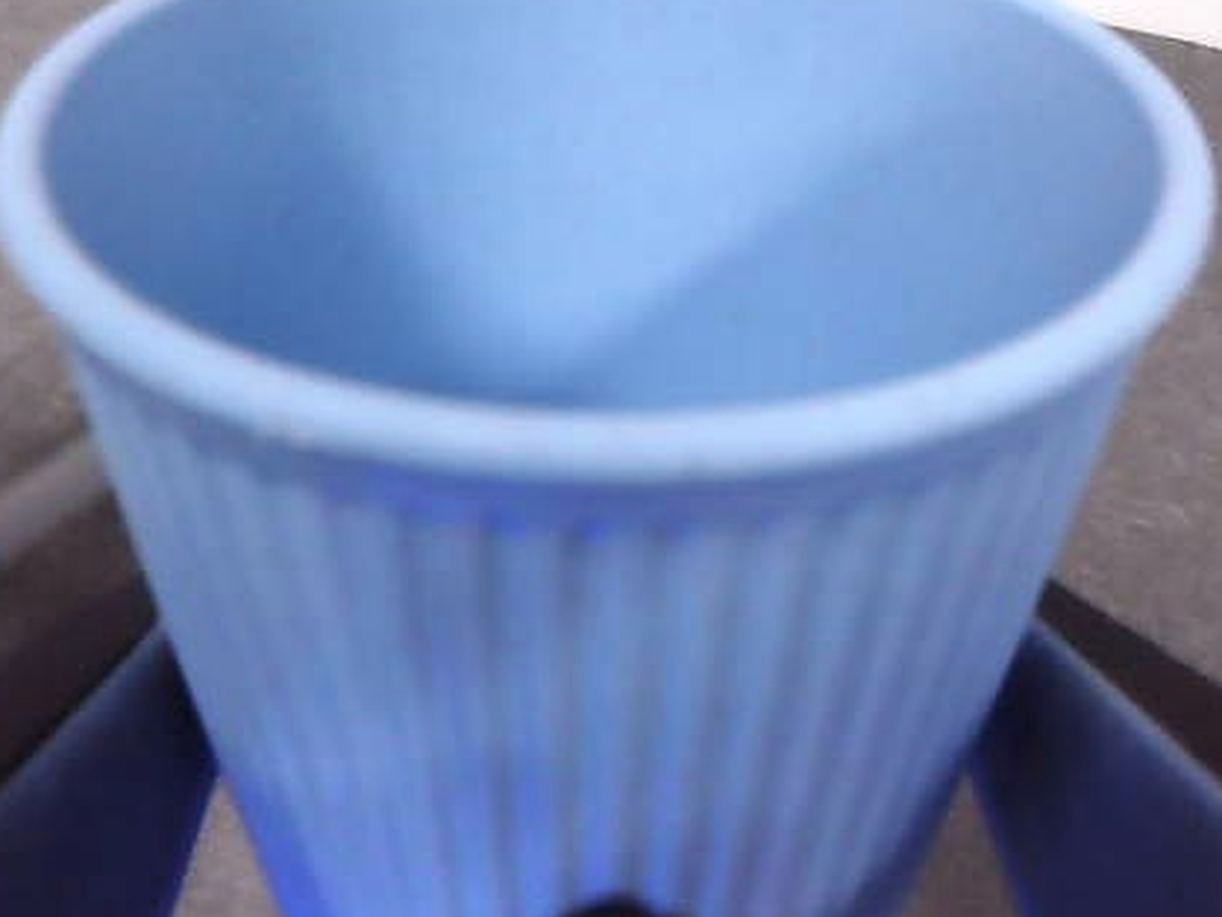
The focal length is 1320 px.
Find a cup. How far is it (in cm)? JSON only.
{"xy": [603, 318], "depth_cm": 13.3}
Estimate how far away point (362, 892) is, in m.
0.085
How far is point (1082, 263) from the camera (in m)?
0.089
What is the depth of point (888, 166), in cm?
11.2
